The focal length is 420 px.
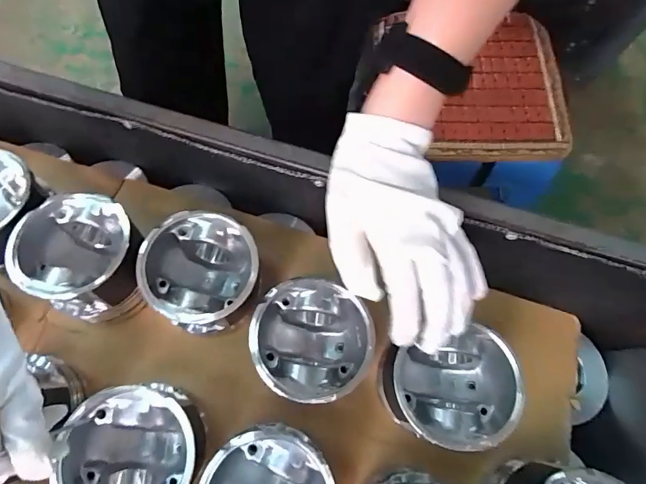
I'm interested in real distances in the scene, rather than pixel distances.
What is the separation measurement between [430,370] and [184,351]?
26.1 centimetres

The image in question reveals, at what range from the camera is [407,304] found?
303 millimetres

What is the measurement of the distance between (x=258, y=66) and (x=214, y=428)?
0.483 metres

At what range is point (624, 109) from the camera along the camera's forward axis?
1354mm

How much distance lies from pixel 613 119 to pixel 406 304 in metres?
1.431

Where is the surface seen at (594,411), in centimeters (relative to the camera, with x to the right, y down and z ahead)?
(28.9, 18.2, 46.7)

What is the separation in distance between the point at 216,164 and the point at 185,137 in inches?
6.47

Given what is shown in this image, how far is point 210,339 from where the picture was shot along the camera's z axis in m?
0.454

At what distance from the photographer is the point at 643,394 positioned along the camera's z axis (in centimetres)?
46.2

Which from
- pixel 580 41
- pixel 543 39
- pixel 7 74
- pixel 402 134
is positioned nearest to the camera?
pixel 402 134

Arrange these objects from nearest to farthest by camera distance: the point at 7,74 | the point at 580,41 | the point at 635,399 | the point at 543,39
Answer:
1. the point at 7,74
2. the point at 635,399
3. the point at 543,39
4. the point at 580,41

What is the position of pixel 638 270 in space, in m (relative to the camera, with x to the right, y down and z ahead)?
(0.248, 0.022, 0.346)

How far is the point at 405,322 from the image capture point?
1.006 ft

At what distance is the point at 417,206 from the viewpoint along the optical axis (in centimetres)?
28.8

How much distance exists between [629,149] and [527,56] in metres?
0.816

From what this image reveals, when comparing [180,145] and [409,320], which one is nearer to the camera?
[409,320]

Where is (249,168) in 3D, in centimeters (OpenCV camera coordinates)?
(-9.5, -9.4, 52.8)

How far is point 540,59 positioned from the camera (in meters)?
0.681

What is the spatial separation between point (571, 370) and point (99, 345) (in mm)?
518

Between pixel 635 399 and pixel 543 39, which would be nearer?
pixel 635 399

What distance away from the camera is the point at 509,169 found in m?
0.706

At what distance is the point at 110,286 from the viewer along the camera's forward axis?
0.389 meters
